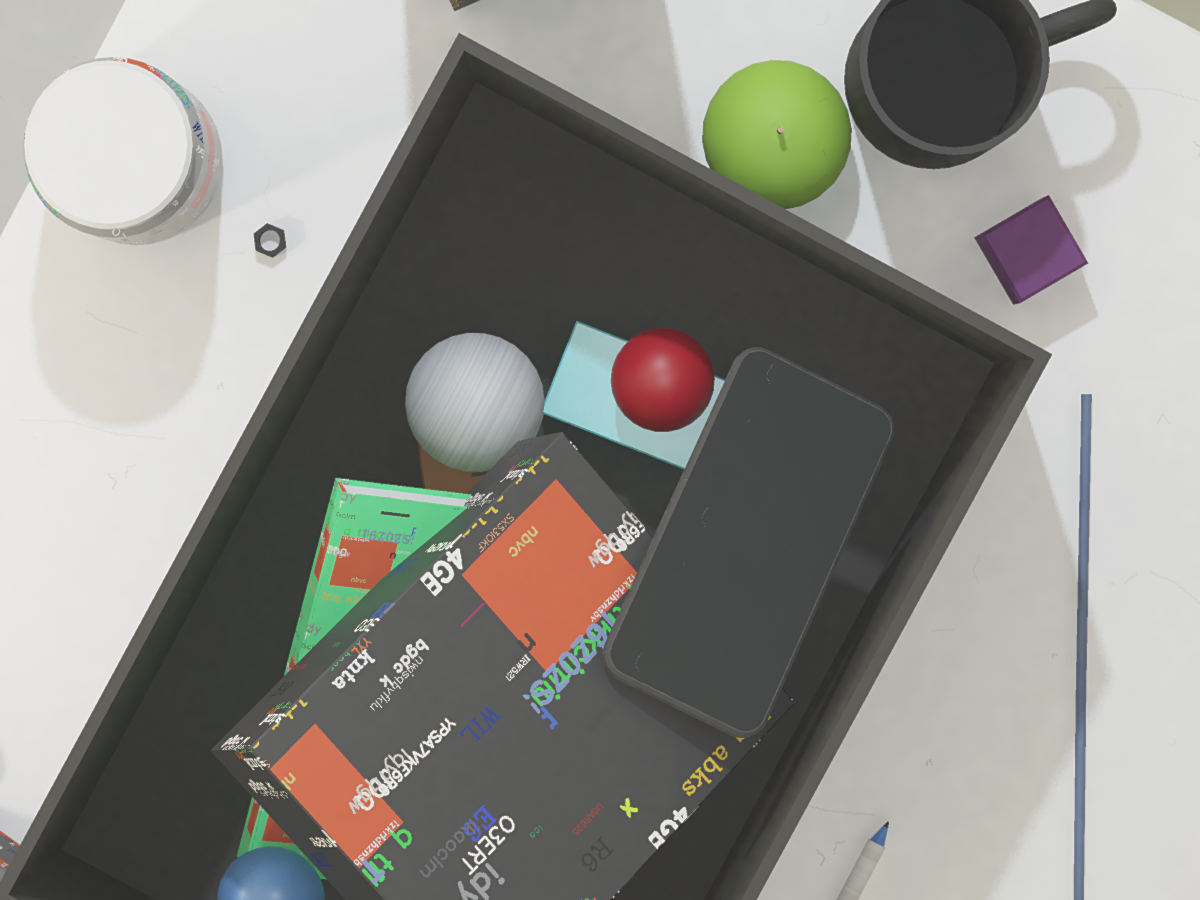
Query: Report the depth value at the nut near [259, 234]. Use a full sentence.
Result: In this image, the depth of the nut near [259, 234] is roughly 183 centimetres.
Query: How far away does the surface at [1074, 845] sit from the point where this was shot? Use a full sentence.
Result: Seen from the camera, the surface at [1074, 845] lies at a depth of 183 centimetres.
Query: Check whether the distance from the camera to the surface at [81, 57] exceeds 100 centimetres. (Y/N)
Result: Y
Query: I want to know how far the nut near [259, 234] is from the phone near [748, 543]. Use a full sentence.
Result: The Euclidean distance from the nut near [259, 234] to the phone near [748, 543] measures 27 centimetres.
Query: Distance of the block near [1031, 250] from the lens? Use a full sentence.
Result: The z-distance from the camera to the block near [1031, 250] is 180 centimetres.
